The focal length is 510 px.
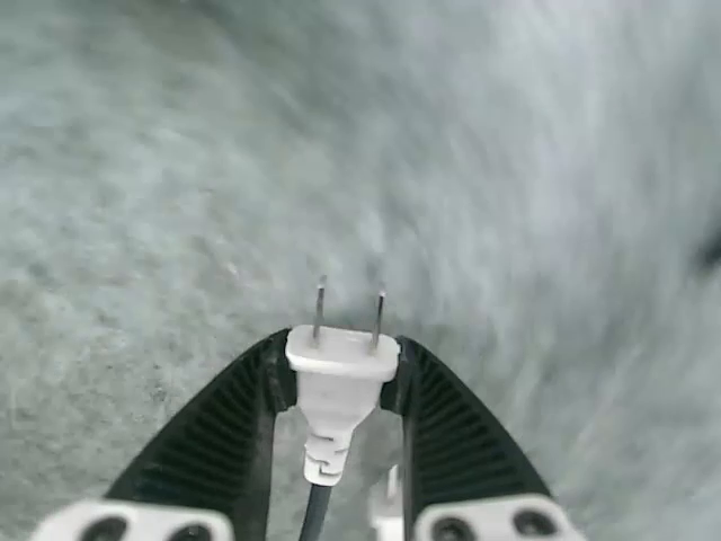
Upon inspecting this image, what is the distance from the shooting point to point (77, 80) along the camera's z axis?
0.11 metres

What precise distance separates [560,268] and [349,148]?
0.06 metres

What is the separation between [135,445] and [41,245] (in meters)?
0.07

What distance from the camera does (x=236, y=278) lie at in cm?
12.8

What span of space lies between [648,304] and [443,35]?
0.279ft

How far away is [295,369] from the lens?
0.11 meters

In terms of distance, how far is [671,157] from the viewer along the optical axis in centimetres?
11.4

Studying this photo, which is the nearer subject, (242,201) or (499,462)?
(499,462)

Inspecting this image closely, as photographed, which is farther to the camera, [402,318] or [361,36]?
[402,318]

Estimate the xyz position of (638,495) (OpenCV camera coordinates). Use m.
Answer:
(0.086, 0.072, 0.164)

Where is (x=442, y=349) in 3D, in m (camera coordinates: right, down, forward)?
(0.019, 0.022, 0.138)

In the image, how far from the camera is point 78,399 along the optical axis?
142 millimetres

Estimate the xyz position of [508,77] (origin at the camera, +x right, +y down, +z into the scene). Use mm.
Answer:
(29, -40, 106)

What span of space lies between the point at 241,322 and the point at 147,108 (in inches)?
2.21

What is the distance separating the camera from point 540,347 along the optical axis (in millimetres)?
138

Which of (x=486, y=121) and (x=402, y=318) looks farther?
(x=402, y=318)

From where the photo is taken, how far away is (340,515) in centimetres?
16.7

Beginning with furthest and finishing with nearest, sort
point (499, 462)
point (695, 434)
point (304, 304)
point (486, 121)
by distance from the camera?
point (695, 434) → point (304, 304) → point (486, 121) → point (499, 462)

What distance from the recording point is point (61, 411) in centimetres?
14.4

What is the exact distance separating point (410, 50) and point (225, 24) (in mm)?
38

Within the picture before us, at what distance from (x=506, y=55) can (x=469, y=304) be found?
59 millimetres

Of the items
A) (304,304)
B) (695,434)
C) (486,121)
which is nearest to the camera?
(486,121)

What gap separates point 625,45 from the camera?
0.10m
